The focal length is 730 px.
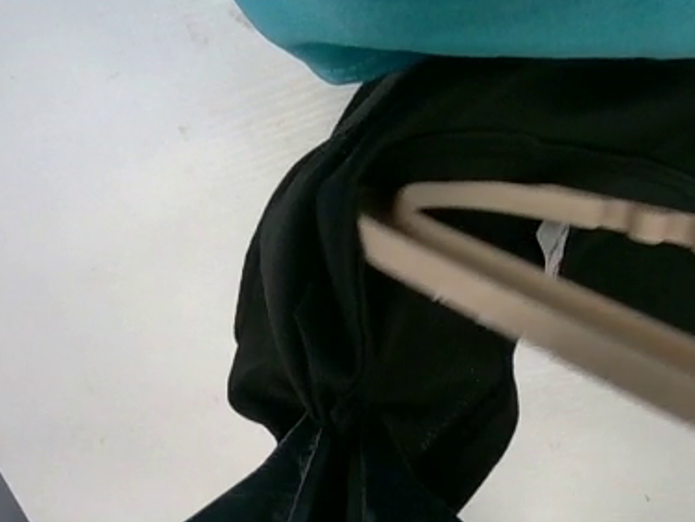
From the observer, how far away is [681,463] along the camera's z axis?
0.354 meters

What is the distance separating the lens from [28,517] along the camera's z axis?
48.0 cm

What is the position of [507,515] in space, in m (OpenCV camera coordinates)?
(0.089, 0.142, 0.389)

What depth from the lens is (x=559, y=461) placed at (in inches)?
14.59

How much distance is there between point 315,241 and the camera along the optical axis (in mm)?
151

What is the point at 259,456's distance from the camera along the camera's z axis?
0.417m

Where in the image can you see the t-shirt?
[376,352]

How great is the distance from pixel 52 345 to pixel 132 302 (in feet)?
0.214

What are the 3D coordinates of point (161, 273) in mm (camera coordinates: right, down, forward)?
(-100, 7, 393)

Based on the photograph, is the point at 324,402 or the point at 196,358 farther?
the point at 196,358

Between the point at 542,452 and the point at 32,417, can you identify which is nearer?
the point at 542,452

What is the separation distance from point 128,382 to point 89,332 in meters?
0.036

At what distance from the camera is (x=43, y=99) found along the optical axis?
1.239 ft

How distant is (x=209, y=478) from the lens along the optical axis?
16.97 inches

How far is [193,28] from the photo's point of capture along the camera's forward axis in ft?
1.142

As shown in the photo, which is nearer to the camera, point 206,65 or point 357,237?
point 357,237

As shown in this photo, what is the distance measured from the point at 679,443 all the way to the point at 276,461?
1.006 feet

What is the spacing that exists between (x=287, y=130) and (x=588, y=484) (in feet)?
0.784
